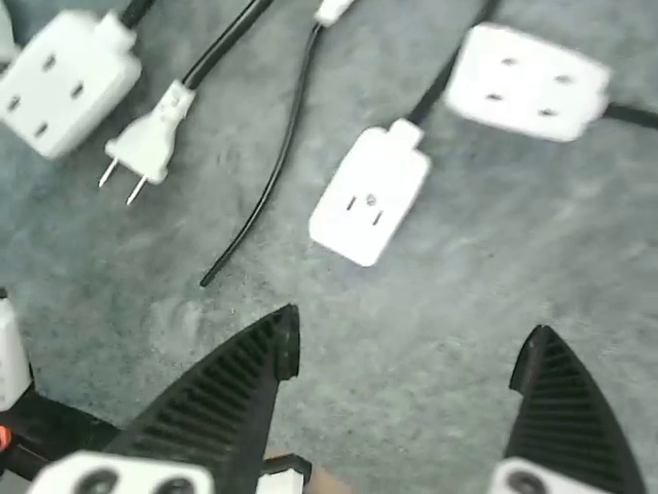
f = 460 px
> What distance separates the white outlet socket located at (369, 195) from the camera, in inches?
It's about 7.1 inches away.
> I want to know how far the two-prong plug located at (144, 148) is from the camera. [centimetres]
18.1 centimetres, roughly.
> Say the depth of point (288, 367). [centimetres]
The depth is 11.6 centimetres.
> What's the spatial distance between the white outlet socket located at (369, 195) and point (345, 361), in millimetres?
Straight line: 96 millimetres.
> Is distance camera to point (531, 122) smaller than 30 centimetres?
yes
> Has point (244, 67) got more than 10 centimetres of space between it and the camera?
yes
